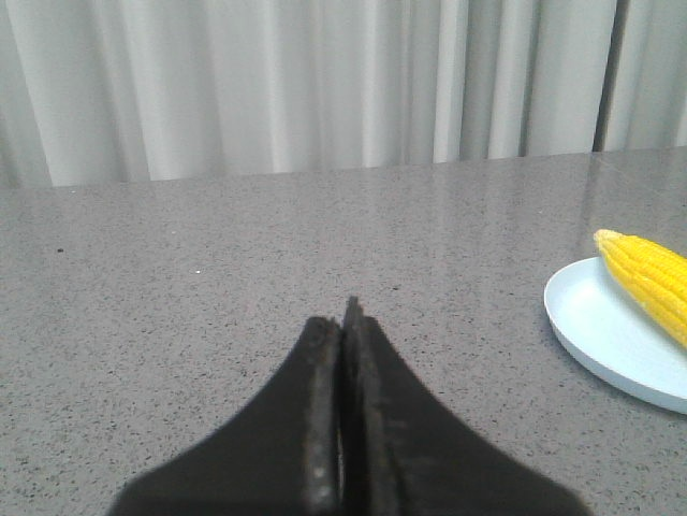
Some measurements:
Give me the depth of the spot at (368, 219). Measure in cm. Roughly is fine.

60 centimeters

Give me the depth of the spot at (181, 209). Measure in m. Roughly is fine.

0.64 meters

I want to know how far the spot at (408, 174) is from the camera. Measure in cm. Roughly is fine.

73 centimeters

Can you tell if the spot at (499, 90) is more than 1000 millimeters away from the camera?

no

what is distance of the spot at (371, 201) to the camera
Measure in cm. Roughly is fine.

65 centimeters

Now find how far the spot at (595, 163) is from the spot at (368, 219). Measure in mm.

368 millimeters

